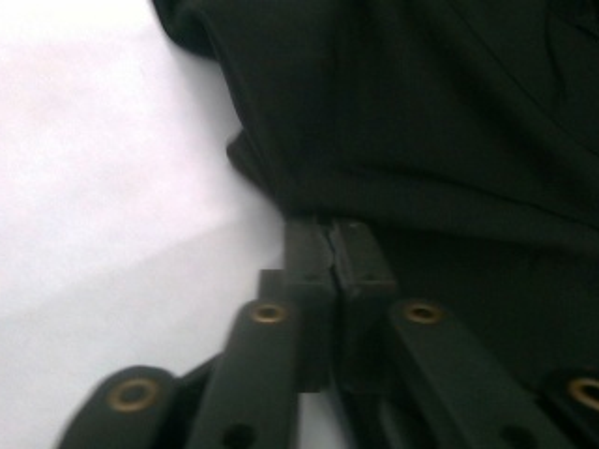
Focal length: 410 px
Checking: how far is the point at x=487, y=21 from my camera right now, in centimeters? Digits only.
18.2
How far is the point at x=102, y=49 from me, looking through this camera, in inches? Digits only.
4.7
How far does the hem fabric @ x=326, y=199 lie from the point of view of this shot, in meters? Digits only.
0.103
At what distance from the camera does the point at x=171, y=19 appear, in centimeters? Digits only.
11.9
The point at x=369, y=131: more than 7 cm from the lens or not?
yep
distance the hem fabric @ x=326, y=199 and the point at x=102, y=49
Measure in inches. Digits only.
3.2
